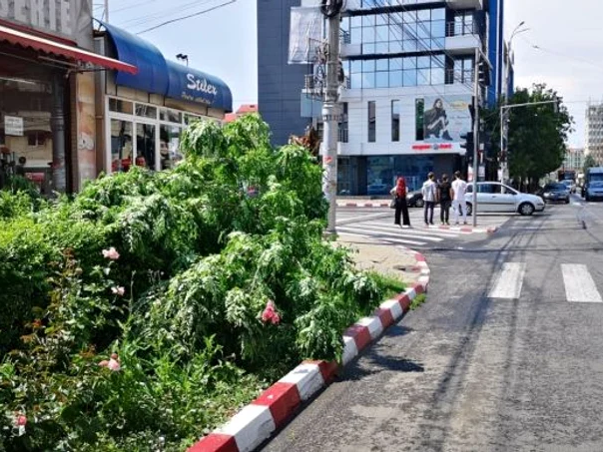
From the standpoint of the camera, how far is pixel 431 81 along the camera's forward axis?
4905cm

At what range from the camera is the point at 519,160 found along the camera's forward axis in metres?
50.0

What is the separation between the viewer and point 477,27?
50.1 m

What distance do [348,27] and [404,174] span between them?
12.4 m

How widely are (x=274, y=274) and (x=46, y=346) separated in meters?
2.25

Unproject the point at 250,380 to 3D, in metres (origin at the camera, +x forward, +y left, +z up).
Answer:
(5.16, 0.41, -1.23)

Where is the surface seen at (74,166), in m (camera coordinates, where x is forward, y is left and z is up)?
(11.45, 3.98, 1.05)

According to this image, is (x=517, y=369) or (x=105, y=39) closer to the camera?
(x=517, y=369)

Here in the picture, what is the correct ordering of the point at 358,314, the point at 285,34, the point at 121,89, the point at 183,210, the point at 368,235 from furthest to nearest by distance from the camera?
the point at 285,34 > the point at 368,235 > the point at 121,89 > the point at 358,314 > the point at 183,210

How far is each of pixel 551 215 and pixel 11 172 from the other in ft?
83.6

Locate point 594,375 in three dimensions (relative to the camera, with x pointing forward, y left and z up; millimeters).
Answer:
(5528, -2500, -1278)

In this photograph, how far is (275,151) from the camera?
748cm

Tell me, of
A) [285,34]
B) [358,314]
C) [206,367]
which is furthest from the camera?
[285,34]

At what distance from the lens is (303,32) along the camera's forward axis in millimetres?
44063

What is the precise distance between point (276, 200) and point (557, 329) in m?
3.46

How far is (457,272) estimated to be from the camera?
462 inches

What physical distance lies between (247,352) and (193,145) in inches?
102

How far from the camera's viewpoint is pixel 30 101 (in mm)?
10485

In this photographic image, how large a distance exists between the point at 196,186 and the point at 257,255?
123 cm

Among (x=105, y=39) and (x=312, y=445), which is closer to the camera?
(x=312, y=445)

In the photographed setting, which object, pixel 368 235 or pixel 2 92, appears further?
pixel 368 235

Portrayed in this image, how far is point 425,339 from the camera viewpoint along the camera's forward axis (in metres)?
6.92

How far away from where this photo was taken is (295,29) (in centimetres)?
4448
